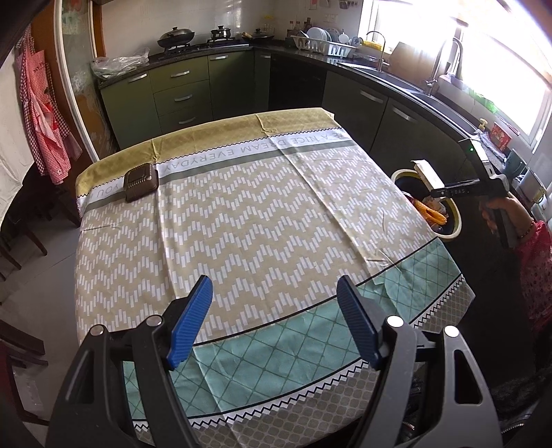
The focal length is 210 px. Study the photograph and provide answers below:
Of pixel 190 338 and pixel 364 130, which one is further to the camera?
pixel 364 130

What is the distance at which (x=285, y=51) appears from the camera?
106.2cm

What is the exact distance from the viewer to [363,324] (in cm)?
8.0

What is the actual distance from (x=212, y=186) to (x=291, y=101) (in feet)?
4.045

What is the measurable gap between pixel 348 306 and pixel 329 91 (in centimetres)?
116.3

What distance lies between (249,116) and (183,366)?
0.486 meters

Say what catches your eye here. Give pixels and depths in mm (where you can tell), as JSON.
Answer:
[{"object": "table", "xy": [242, 221], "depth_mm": 297}, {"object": "bin", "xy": [449, 231]}, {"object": "brown square box", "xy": [140, 181], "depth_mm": 301}, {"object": "sink counter", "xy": [397, 74], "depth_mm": 894}]

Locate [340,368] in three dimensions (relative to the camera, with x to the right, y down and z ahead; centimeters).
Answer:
(7.2, 15.6, 18.5)

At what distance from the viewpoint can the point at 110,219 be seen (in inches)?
11.22

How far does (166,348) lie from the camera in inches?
2.57

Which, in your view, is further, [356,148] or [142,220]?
[356,148]

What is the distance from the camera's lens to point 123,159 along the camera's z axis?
0.357 m

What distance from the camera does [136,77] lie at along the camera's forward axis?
1.006m

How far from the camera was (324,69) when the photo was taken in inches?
34.64

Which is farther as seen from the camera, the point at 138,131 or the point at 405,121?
the point at 138,131

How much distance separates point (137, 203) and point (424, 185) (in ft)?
2.275

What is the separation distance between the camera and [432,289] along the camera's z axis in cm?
24.0

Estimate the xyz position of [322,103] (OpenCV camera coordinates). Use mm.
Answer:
(274, -691, 1039)
